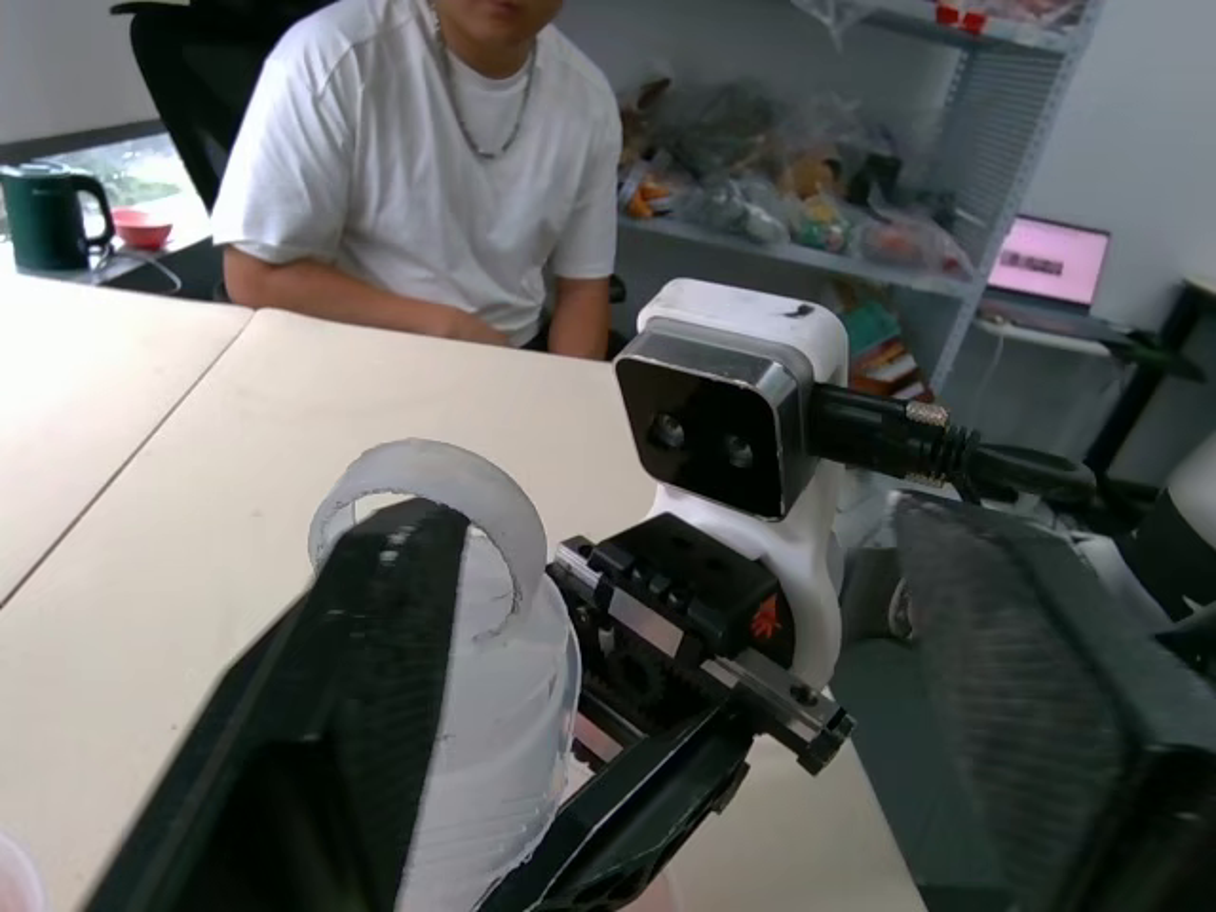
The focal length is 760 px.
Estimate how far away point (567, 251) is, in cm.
107.5
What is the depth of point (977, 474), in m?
0.154
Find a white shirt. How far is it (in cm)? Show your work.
Location: (428, 152)
Edges: (257, 93), (614, 211)
Apparent size = sqrt((614 - 257)^2 + (211 - 93)^2) = 376 px
Real size ≈ 47.3 cm
Distance = focal length * real size / apparent size = 760 * 47.3 / 376 = 95.6 cm
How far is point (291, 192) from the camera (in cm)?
82.8
